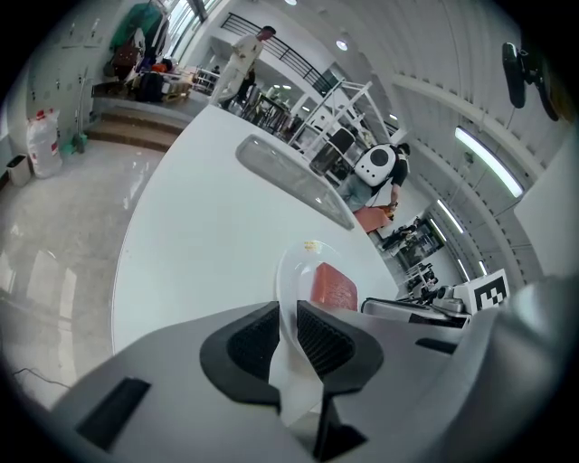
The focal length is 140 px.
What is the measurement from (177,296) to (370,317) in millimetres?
122

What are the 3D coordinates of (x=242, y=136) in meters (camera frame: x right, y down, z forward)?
(-0.130, -0.269, 0.319)

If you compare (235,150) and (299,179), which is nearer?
(235,150)

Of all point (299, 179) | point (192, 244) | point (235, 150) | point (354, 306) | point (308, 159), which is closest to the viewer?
point (192, 244)

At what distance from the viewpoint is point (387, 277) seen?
36.4 centimetres

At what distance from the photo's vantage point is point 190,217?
0.355 feet

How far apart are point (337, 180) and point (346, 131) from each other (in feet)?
7.013

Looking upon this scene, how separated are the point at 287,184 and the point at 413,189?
5318 mm

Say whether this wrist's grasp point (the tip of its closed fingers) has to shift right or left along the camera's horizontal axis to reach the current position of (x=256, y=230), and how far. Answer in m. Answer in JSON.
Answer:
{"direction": "left", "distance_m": 0.045}

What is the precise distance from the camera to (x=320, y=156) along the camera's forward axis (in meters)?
0.531

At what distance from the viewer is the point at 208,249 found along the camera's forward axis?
104 mm

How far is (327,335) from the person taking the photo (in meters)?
0.065

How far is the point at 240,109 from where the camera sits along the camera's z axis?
2536 millimetres

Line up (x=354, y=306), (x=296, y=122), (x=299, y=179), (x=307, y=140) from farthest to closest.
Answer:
(x=296, y=122) → (x=307, y=140) → (x=299, y=179) → (x=354, y=306)

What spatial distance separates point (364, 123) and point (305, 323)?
127.46 inches

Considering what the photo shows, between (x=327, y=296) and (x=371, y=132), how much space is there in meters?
3.287

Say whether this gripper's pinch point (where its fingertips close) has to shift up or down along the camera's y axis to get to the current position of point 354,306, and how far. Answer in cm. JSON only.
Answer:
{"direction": "down", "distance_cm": 3.0}

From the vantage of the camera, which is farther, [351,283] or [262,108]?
[262,108]

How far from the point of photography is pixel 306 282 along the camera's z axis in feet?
0.498

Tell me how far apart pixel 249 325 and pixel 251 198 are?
155mm

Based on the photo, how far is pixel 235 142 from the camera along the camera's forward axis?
0.872 ft

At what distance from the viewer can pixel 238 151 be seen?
0.243 m

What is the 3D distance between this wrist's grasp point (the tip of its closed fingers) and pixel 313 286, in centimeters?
4.0

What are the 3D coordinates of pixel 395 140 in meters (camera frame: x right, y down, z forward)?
(2.463, -2.161, 2.326)

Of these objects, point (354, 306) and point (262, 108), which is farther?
point (262, 108)

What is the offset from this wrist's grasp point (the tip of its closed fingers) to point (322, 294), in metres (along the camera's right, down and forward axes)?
(0.026, 0.008, 0.020)

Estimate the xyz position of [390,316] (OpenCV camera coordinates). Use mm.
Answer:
(118, 98, 124)
